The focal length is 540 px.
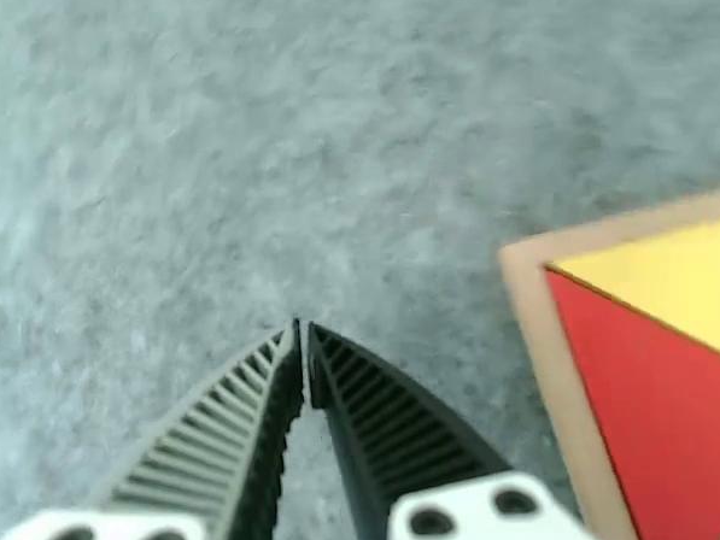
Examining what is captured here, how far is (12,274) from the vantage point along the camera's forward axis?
0.662ft

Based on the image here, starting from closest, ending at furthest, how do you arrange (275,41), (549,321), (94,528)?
1. (94,528)
2. (549,321)
3. (275,41)

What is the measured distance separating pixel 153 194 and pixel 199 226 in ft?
0.077

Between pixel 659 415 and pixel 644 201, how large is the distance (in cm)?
7.0

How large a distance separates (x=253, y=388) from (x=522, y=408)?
0.305 ft

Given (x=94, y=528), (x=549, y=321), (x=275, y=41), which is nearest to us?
(x=94, y=528)

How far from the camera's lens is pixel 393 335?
0.176 m

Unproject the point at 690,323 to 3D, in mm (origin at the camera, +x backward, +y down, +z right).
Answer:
(-156, 15, 94)

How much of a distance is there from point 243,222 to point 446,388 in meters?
0.092

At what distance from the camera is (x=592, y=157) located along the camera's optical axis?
0.611 ft

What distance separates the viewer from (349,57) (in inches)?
8.38

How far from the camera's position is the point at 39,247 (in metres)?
0.204

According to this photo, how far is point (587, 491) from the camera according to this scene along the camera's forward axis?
0.147 m

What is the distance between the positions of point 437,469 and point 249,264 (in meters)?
0.123

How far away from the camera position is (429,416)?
0.306ft

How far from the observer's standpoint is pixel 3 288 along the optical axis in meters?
0.200

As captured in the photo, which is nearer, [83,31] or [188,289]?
[188,289]

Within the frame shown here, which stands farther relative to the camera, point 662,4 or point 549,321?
point 662,4

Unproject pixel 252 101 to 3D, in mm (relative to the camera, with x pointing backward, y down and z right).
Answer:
(-212, -66, -42)

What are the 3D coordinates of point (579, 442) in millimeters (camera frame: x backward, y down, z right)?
(-153, 48, 61)

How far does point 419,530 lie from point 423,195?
133 mm

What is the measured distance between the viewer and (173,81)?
0.722 ft
